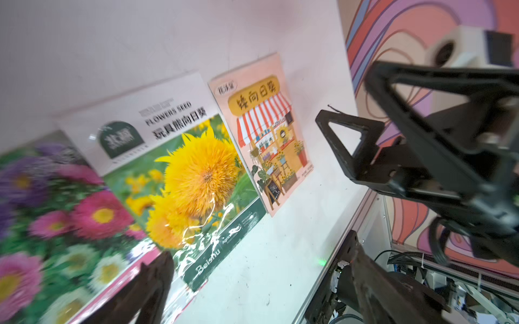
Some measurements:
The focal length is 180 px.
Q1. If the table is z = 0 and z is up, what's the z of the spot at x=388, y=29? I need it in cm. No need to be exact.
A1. It's 5 centimeters up.

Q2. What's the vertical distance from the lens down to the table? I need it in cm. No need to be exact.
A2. It's 18 centimeters up.

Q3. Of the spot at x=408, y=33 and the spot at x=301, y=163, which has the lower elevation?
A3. The spot at x=301, y=163 is lower.

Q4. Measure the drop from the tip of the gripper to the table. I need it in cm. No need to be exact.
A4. The drop is 11 centimeters.

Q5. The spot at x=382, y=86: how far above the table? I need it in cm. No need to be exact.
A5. It's 14 centimeters up.

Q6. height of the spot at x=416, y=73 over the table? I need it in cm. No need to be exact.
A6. Its height is 15 centimeters.

